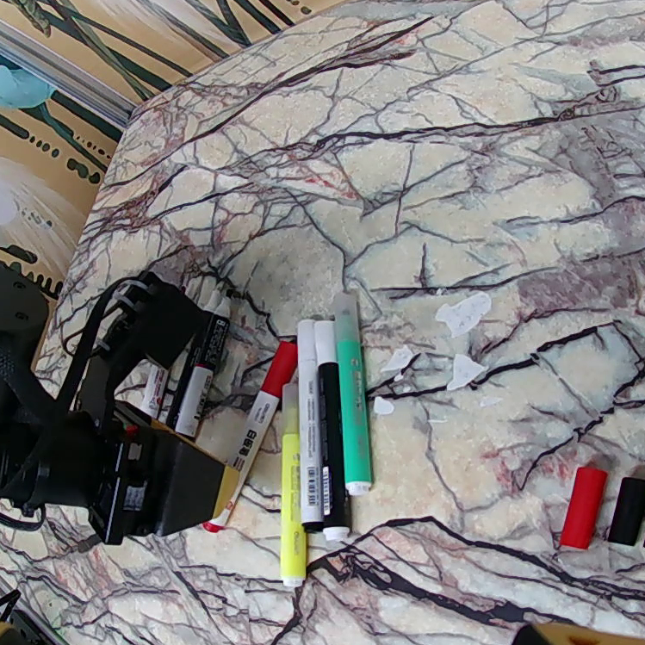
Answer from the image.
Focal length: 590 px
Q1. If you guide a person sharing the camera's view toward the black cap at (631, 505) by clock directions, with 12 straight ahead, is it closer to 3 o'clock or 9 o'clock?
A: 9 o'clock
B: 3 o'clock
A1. B: 3 o'clock

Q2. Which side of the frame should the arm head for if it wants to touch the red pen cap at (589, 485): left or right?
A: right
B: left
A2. A: right

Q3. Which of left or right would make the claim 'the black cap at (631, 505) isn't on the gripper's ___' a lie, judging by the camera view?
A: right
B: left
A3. A: right

